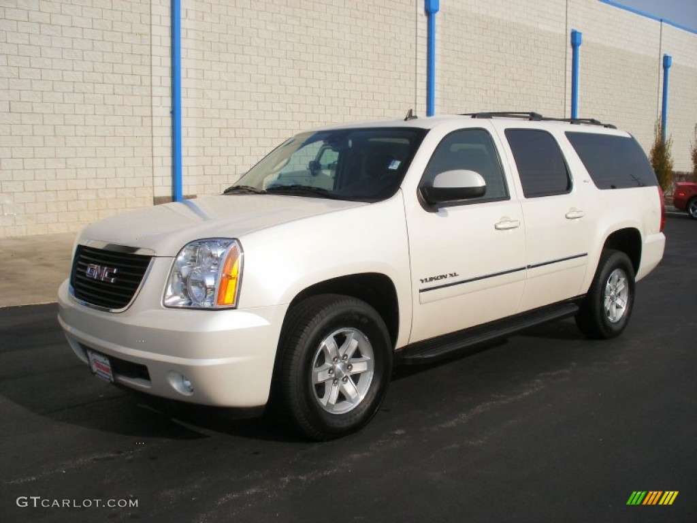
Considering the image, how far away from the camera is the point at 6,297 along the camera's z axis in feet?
29.2

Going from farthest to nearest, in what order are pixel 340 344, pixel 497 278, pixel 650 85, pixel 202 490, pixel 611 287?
1. pixel 650 85
2. pixel 611 287
3. pixel 497 278
4. pixel 340 344
5. pixel 202 490

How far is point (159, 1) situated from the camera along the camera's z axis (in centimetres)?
1467

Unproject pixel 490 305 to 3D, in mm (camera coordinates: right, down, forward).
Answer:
(1011, 313, 5266)

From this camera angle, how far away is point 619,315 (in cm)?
692

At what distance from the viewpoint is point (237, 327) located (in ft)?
12.3

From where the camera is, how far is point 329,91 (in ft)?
58.4

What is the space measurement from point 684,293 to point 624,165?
3069 mm

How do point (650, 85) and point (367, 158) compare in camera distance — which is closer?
point (367, 158)

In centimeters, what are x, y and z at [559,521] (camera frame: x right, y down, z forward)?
(96, 119, 338)

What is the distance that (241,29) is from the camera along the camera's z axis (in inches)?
628

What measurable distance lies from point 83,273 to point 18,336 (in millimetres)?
3031

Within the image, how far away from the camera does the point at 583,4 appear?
26422 mm

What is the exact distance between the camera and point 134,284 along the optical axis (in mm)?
4020

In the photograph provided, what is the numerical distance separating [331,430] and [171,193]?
11795 millimetres

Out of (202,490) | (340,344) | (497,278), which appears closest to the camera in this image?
(202,490)

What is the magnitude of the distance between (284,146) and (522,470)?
3259mm

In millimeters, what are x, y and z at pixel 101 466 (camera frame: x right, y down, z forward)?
(-1338, 1110, 3998)

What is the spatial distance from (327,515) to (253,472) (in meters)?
0.64

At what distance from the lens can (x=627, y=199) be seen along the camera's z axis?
265 inches

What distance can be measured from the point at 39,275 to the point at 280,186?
6.29m

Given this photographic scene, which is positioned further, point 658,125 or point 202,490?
point 658,125
